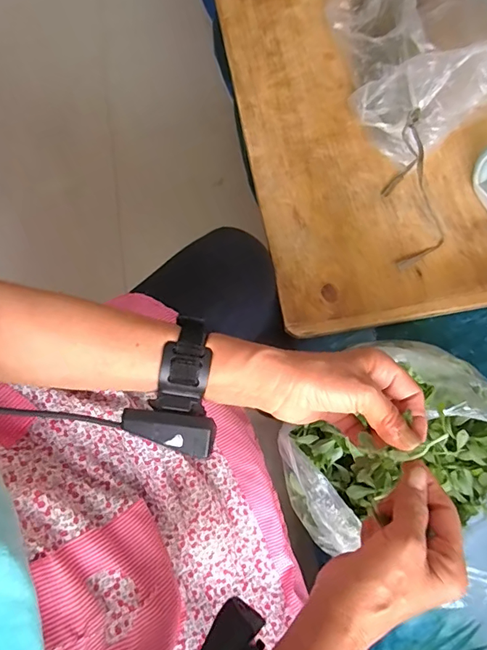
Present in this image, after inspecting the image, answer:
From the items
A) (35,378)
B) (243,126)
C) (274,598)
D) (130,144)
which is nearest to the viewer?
(35,378)

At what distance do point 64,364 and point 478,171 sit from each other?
55.4 cm

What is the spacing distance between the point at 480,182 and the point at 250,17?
419 millimetres

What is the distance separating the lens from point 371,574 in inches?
11.19

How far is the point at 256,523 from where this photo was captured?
0.458m

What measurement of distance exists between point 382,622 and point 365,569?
0.032 meters

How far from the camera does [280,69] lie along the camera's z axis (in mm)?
653

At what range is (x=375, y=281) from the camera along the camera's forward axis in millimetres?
562

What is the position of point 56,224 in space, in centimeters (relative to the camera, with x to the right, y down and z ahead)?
(-68.7, -37.0, 166.1)

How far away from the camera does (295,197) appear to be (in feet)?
1.966

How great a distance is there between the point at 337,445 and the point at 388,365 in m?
0.151

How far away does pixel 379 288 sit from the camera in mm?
559

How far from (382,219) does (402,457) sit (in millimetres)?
347

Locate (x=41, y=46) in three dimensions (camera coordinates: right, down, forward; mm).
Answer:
(-574, -792, 1288)

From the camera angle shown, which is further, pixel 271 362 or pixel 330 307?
pixel 330 307

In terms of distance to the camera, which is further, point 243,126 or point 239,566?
point 243,126

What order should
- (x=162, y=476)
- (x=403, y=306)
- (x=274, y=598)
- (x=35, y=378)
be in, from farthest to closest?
1. (x=403, y=306)
2. (x=274, y=598)
3. (x=162, y=476)
4. (x=35, y=378)

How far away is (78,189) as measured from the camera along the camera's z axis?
1.621 metres

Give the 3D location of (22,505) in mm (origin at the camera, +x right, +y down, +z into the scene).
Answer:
(-158, 128, 321)

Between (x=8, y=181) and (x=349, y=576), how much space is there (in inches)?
64.57

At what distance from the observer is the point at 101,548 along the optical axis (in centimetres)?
36.3

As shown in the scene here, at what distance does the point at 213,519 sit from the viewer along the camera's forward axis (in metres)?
0.432

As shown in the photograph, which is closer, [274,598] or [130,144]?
[274,598]
